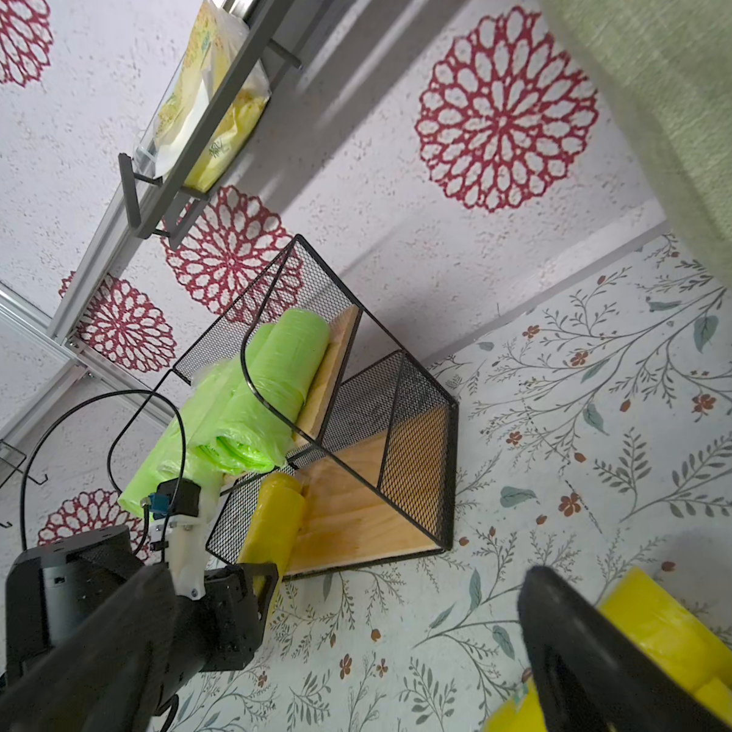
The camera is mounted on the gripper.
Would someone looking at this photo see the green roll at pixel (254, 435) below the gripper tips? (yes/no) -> no
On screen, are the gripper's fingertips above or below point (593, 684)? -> above
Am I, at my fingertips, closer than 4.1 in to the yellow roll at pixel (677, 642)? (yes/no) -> no
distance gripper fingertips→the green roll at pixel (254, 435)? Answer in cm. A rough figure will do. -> 22 cm
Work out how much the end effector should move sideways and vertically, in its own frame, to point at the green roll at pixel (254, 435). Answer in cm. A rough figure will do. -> left 7 cm, down 9 cm
